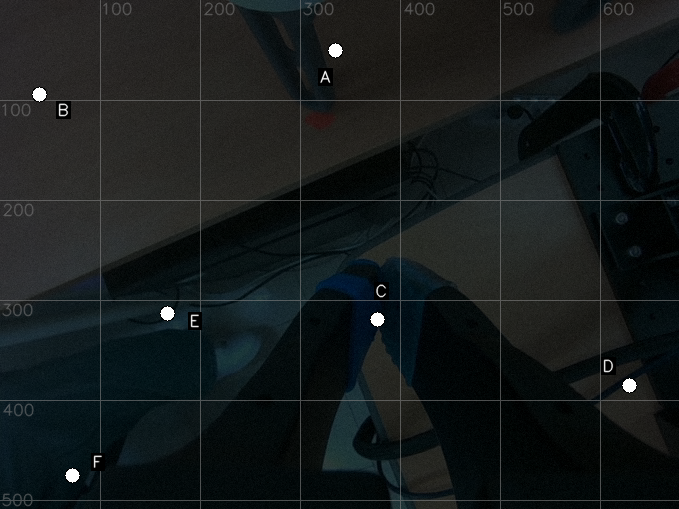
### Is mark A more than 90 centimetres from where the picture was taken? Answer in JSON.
{"result": false}

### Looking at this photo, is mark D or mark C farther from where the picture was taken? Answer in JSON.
{"result": "mark D"}

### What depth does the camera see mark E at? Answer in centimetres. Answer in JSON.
{"result_cm": 111}

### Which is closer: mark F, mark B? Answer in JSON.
{"result": "mark B"}

